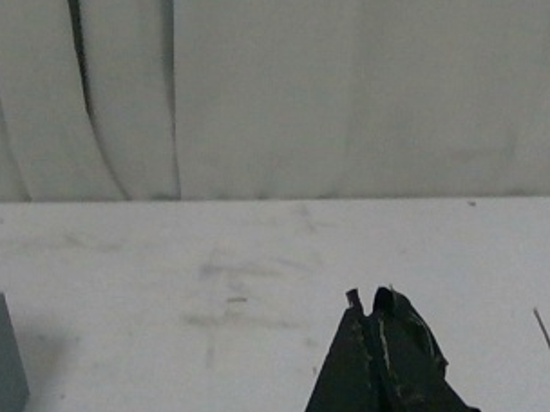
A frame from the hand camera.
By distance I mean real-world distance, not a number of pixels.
> How far are point (91, 219) and point (198, 230) from each other? No need to be exact. Don't use digits.
four inches
> What depth would a depth sensor at the camera report for point (485, 304)? No need to be exact. Don't use digits.
twenty inches
> What's the z-distance of point (199, 315) from the camera? No need to be exact. Don't use digits.
twenty inches
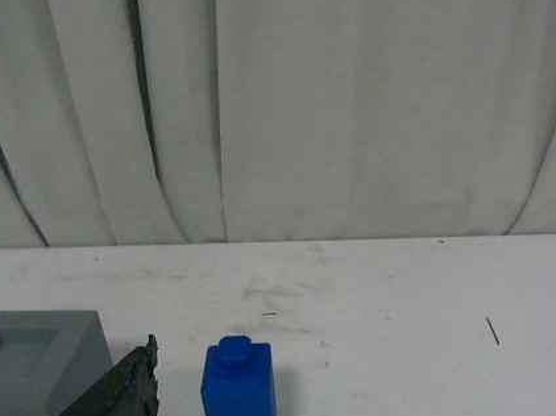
> How far are point (218, 127) and point (494, 265) from each other? No need to be exact. Don't use digits.
thirteen inches
> What depth would a depth sensor at the camera report for point (218, 127)? No need to be exact. Don't use digits.
twenty-one inches
> What's the z-distance of point (286, 142) from the camera? No need to be exact. Don't use digits.
twenty-one inches
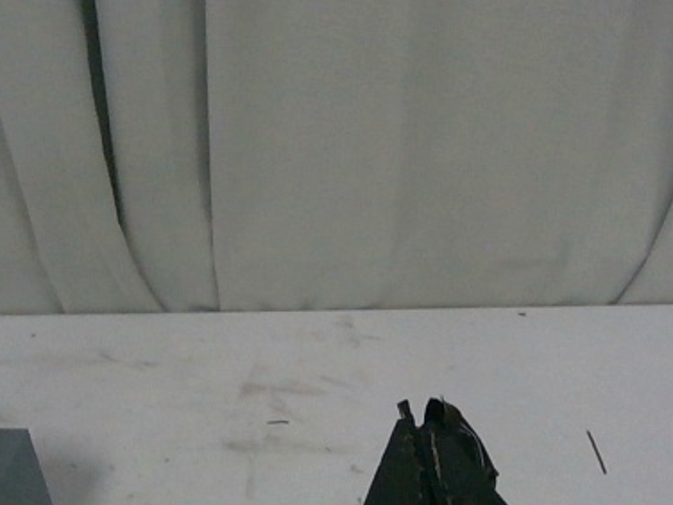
> How far are point (602, 283) and point (357, 13) from each other? No need to be exact. Don't use digits.
twelve inches
> What depth would a depth sensor at the camera report for point (224, 414)? No need to be exact. Don't use digits.
nineteen inches
> What's the z-distance of point (457, 455) from the camera? No need to be exact. Don't use digits.
three inches
